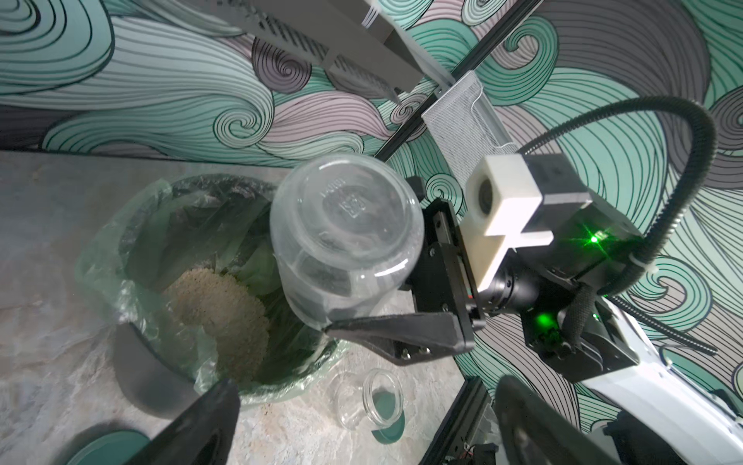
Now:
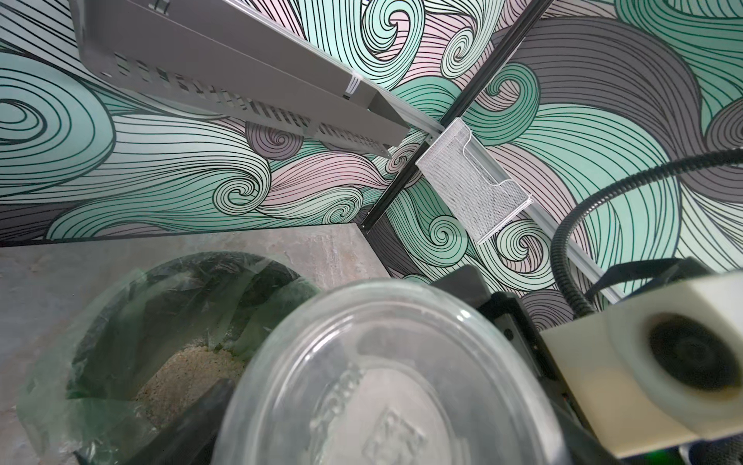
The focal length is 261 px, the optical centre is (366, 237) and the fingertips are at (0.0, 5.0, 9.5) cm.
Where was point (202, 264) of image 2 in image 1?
[221, 185]
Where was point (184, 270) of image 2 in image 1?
[204, 188]
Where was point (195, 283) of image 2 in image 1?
[214, 202]
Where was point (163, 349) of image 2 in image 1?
[180, 263]
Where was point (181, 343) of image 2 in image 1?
[192, 262]
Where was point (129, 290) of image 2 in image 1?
[157, 198]
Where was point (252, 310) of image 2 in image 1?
[260, 238]
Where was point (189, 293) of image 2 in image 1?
[208, 211]
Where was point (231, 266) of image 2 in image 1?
[247, 190]
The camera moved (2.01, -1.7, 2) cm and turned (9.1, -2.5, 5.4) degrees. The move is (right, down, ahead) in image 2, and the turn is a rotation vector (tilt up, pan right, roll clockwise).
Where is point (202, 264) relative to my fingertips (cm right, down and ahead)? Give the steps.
Same point in image 1: (221, 185)
Lens distortion: small
Without the rotation = (221, 185) rotated by (-9.1, 2.5, -5.4) degrees = (235, 241)
Disparity in x = 235 - 202 = 33 px
Pixels from centre = 235 - 366 = -131 px
Depth = (focal length * move right - pixels from centre * move ahead) / disparity = (261 * 2.01 - (-131) * 2) / 33 = (524.61 - (-262)) / 33 = 786.61 / 33 = 23.8 cm
Right of the camera = (x - centre x) * depth / focal length = (202 - 366) * 23.8 / 261 = -15.0 cm
Down from the camera = (y - centre y) * depth / focal length = (264 - 237) * 23.8 / 261 = 2.5 cm
Offset = (right, down, depth) - fingertips = (-15.0, 2.5, 23.8) - (0.0, 5.0, 9.5) = (-15.0, -2.5, 14.3) cm
Between the fingers? no
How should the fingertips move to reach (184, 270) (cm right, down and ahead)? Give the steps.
Same point in image 1: (204, 188)
Lens distortion: small
Without the rotation = (204, 188) rotated by (-9.1, 2.5, -5.4) degrees = (219, 245)
Disparity in x = 219 - 184 = 35 px
Pixels from centre = 219 - 366 = -147 px
Depth = (focal length * move right - pixels from centre * move ahead) / disparity = (261 * 2.01 - (-147) * 2) / 35 = (524.61 - (-294)) / 35 = 818.61 / 35 = 23.4 cm
Right of the camera ~ -16.4 cm
Down from the camera ~ 2.8 cm
Offset = (right, down, depth) - fingertips = (-16.4, 2.8, 23.4) - (0.0, 5.0, 9.5) = (-16.4, -2.2, 13.9) cm
Between the fingers? no
